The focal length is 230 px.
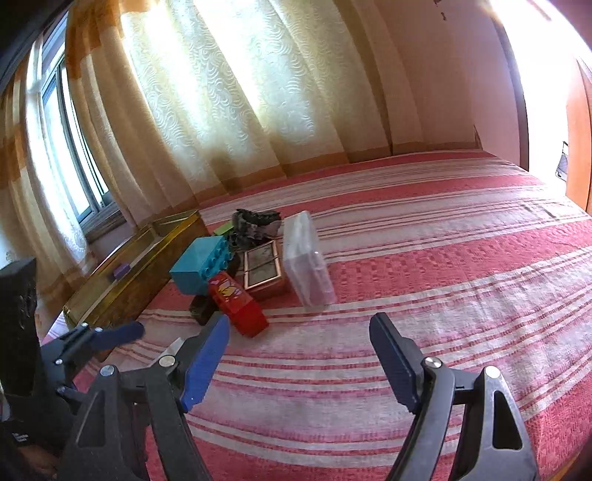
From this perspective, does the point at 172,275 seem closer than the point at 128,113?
Yes

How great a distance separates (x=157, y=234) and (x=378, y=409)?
522 mm

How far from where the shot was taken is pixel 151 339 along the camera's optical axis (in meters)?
0.194

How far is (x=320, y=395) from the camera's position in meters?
0.117

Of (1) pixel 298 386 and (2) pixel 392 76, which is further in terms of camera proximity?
(2) pixel 392 76

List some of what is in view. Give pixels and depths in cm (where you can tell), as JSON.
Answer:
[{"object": "bedspread", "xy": [444, 278], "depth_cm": 15.8}, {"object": "teal block", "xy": [199, 264], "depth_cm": 20.0}, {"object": "copper-framed glass box", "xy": [263, 268]}]

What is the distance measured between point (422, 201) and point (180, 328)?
12.85 inches

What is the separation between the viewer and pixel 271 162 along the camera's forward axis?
49.9cm

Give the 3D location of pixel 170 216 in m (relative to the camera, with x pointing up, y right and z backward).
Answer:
(0.078, -0.257, -0.398)

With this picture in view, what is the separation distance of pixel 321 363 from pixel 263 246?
147mm

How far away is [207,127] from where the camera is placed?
479 millimetres

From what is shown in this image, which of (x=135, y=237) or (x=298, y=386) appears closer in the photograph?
(x=298, y=386)

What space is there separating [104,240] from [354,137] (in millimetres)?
1065

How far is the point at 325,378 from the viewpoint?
0.412 feet

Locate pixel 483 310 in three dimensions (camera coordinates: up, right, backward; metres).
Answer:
(-0.040, 0.132, -0.119)

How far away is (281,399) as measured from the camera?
0.120 metres

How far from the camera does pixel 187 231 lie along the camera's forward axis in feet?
1.059

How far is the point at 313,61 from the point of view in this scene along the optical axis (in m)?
0.357
